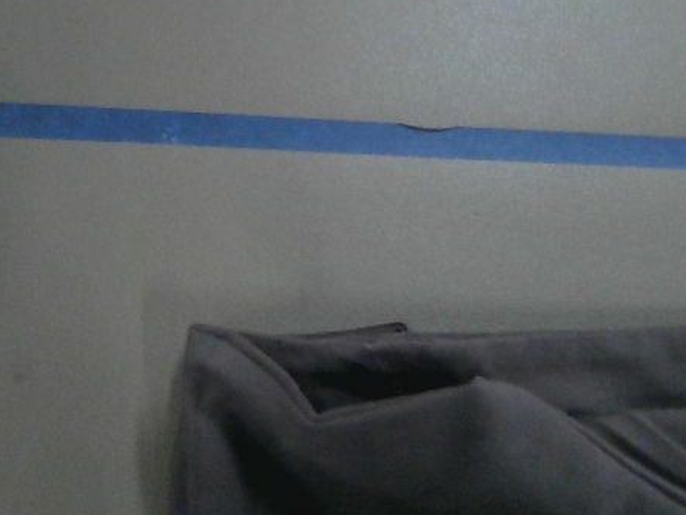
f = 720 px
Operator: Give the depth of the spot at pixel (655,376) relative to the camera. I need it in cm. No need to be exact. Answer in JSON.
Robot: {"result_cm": 19}
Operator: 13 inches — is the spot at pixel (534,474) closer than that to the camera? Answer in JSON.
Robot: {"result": true}
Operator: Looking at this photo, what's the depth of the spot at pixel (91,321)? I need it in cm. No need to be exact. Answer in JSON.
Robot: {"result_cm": 18}
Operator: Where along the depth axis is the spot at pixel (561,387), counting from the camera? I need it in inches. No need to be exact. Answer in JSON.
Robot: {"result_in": 7}
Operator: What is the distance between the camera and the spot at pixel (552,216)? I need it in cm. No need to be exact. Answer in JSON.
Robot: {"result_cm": 20}
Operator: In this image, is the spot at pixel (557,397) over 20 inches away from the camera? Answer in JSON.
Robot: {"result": false}
